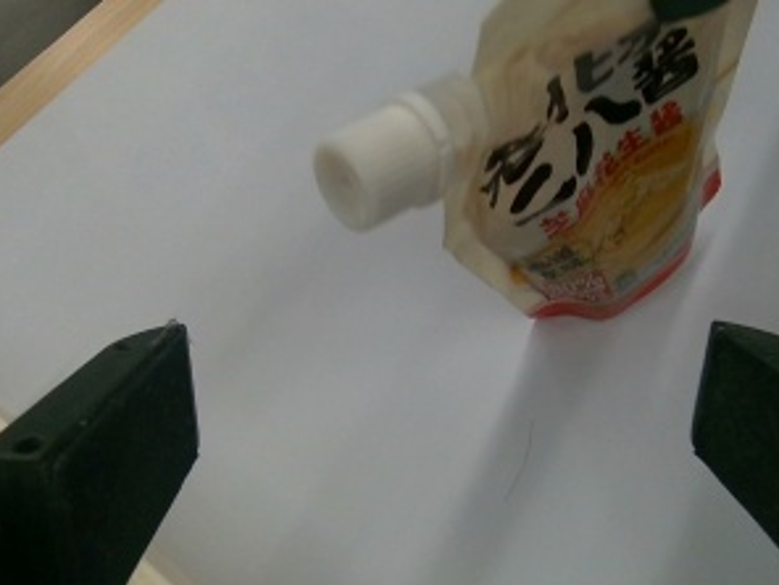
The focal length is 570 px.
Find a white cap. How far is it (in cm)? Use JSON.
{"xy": [382, 162], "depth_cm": 9.2}
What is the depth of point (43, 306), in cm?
28.0
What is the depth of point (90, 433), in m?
0.065
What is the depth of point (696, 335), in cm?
21.8
